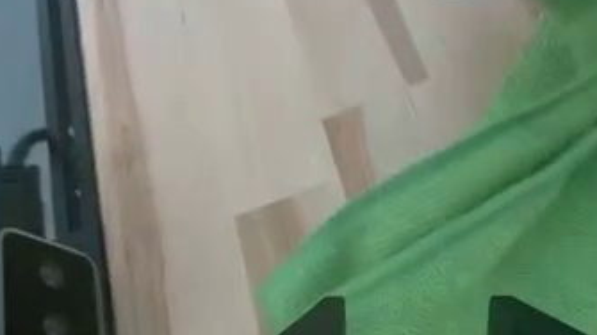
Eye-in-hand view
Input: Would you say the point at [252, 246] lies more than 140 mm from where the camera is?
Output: yes
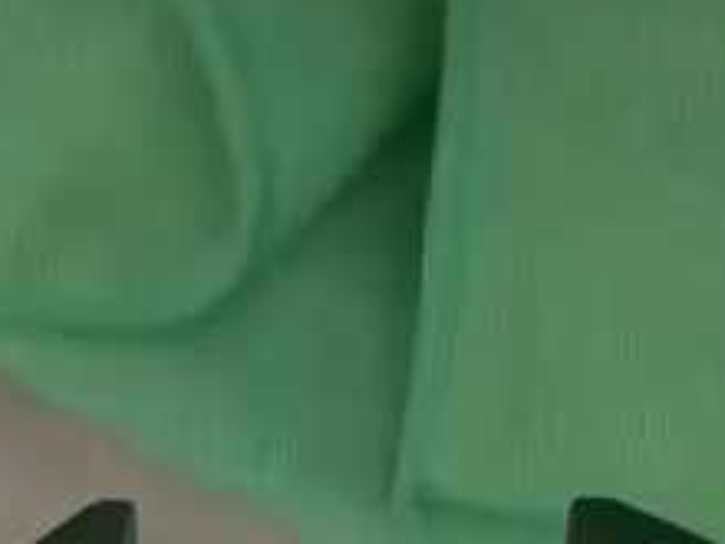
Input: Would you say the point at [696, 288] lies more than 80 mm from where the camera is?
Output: yes
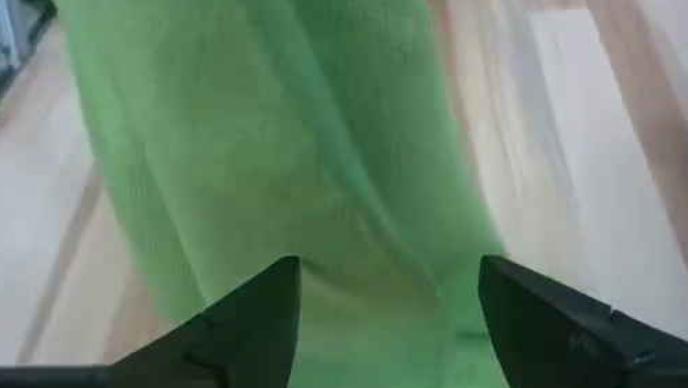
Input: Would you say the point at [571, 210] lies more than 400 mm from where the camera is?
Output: no
